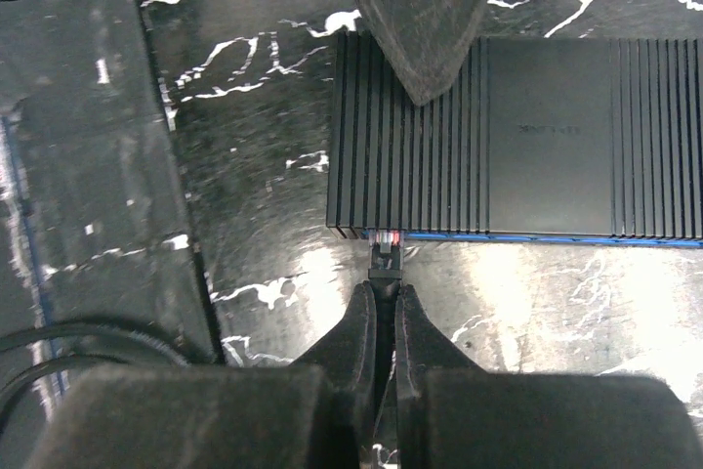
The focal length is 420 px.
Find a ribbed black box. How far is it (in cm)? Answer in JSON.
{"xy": [592, 141], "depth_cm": 13.3}
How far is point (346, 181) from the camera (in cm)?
13.8
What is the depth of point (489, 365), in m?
0.161
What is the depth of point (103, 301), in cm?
16.7
